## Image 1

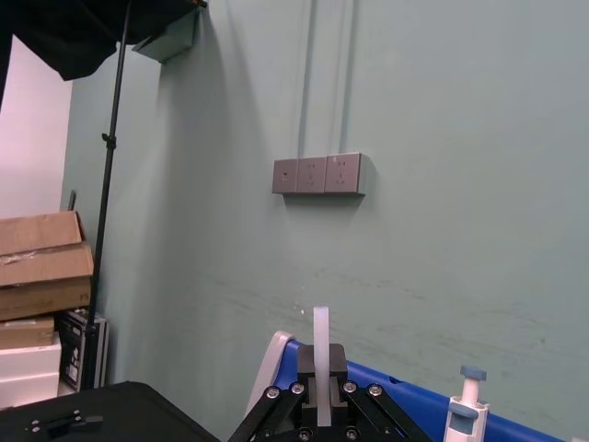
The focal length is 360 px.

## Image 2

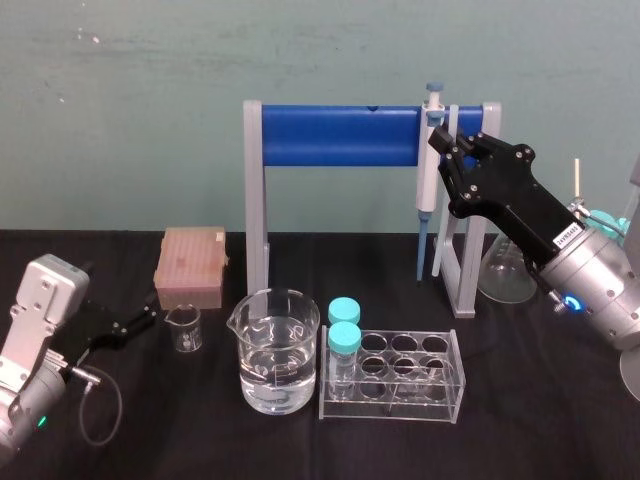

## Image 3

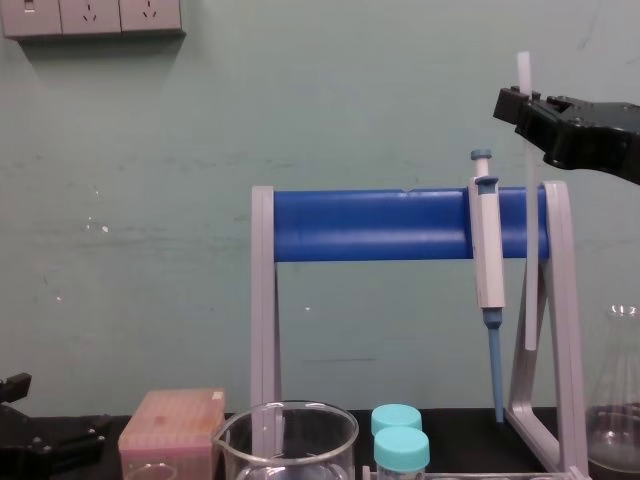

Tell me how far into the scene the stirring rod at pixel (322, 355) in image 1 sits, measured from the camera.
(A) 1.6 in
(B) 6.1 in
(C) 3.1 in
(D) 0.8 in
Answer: B
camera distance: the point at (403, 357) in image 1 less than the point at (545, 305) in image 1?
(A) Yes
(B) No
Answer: B
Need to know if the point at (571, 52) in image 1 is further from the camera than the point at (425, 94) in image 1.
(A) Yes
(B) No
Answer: B
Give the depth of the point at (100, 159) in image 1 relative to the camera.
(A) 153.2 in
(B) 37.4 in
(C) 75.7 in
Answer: C
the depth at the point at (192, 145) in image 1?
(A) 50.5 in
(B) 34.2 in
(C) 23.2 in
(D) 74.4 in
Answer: A
